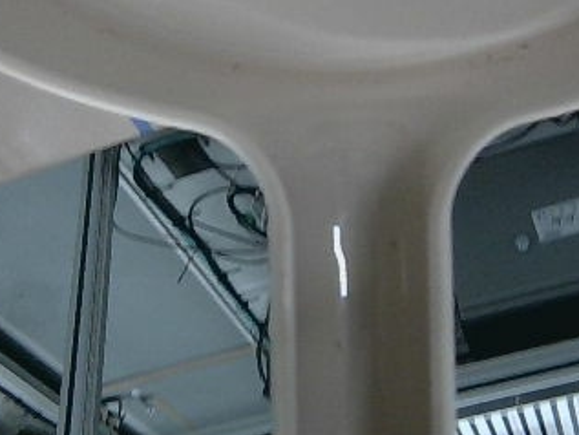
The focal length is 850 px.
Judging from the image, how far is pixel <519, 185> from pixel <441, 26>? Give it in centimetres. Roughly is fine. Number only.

138

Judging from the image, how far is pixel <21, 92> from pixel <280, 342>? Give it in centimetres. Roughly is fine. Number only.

46

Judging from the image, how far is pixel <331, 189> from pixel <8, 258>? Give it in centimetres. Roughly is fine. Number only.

189

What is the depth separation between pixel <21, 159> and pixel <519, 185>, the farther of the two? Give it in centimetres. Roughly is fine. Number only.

92

